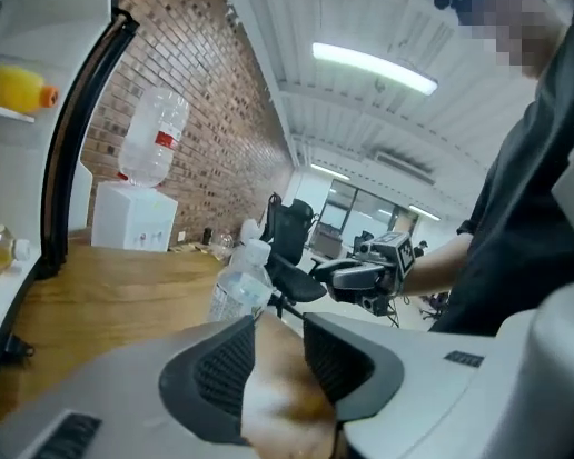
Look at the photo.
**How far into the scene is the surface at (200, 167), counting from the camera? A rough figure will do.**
1.4 metres

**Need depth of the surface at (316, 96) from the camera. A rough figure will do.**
2.2 metres

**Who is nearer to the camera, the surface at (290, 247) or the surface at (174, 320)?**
the surface at (174, 320)

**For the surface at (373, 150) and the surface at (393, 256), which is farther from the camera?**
the surface at (373, 150)

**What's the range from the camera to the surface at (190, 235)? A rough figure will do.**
1.6 metres

